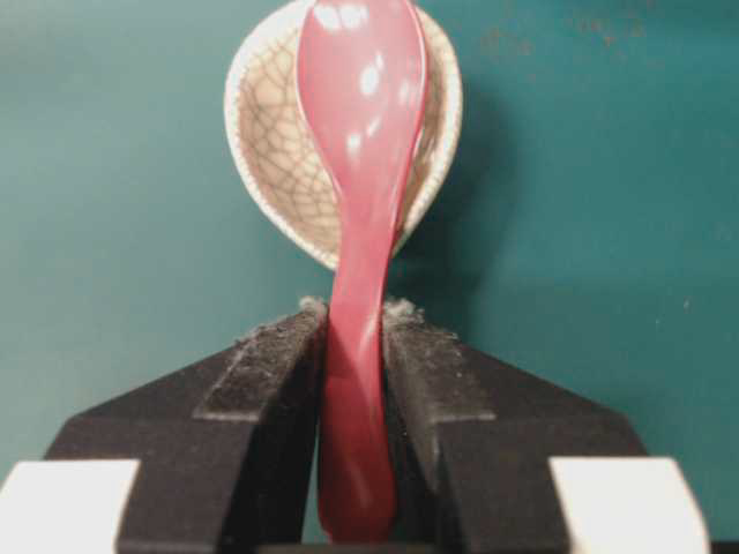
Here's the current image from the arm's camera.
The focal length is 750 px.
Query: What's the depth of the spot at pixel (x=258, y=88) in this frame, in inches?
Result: Roughly 7.7 in
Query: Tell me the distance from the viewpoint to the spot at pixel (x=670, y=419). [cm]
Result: Roughly 16.9 cm
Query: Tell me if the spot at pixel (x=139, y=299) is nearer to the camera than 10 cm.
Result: No
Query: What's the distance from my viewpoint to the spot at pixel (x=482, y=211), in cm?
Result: Roughly 20.2 cm
